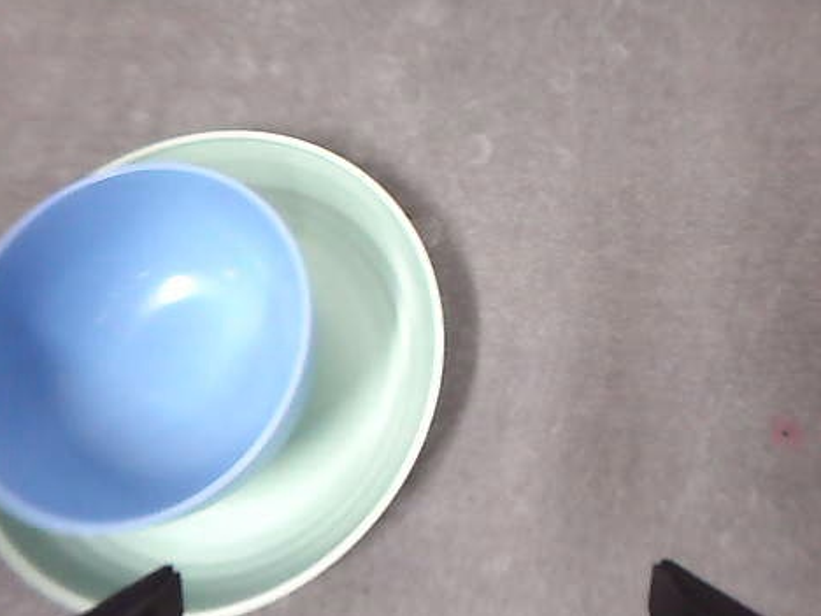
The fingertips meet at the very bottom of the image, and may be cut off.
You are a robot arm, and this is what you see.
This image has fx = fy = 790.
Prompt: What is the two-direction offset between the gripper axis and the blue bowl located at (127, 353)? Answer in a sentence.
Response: In the gripper's own frame, pointing the fingers straight at the blue bowl located at (127, 353) calls for a shift of 12.4cm left and 3.2cm down.

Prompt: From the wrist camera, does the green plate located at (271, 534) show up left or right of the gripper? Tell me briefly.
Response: Should be left.

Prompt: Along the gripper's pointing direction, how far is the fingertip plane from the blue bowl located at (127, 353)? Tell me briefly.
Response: 22.0cm.

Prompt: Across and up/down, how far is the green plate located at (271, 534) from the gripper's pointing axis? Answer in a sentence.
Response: The sideways and vertical offset from the gripper's axis to the green plate located at (271, 534) is 5.6cm left and 8.6cm down.

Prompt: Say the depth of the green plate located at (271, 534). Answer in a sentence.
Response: The camera is 30.4cm from the green plate located at (271, 534).

